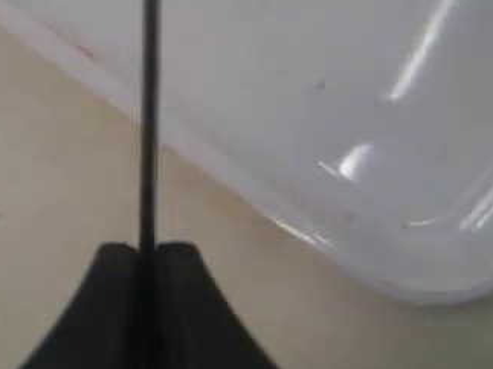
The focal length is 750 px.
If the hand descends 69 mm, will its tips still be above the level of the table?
Yes

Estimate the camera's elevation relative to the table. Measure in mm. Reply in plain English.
It's 207 mm up.

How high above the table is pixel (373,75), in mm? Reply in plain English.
Its height is 0 mm.

